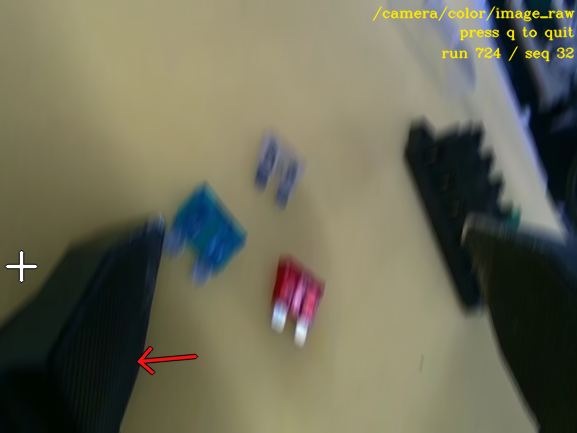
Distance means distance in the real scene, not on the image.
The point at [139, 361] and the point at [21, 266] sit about 1.1in from each other.
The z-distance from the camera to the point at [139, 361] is 3.3in.
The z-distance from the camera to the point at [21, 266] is 3.1in.
